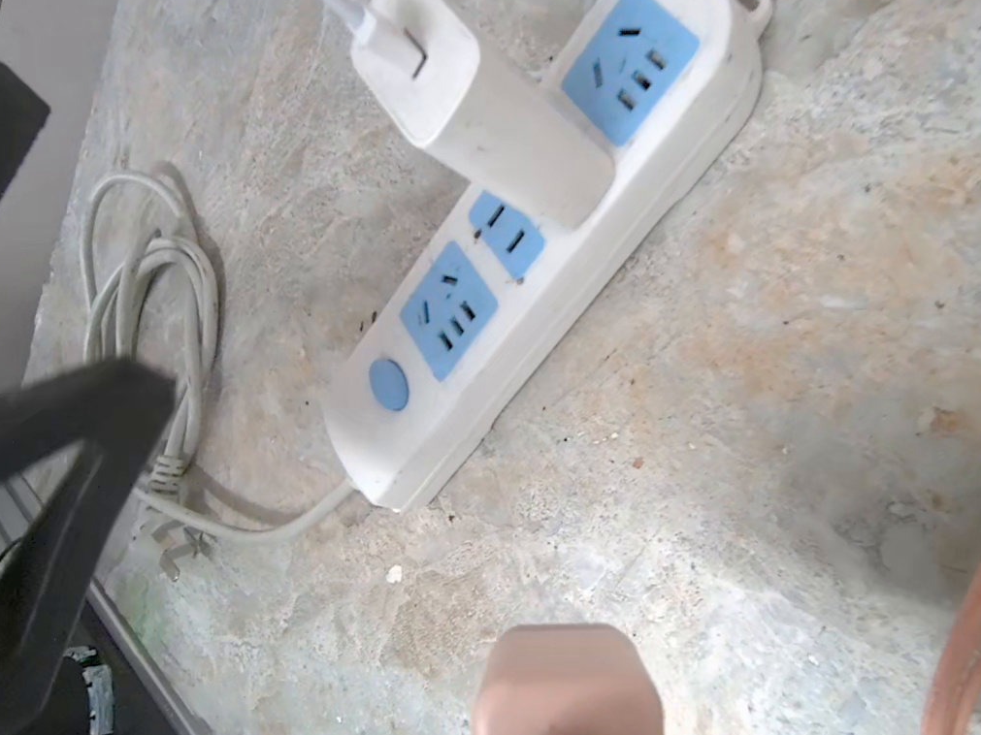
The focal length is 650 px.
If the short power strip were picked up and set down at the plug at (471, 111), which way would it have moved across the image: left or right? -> Left.
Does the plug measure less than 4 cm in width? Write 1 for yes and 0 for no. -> 1
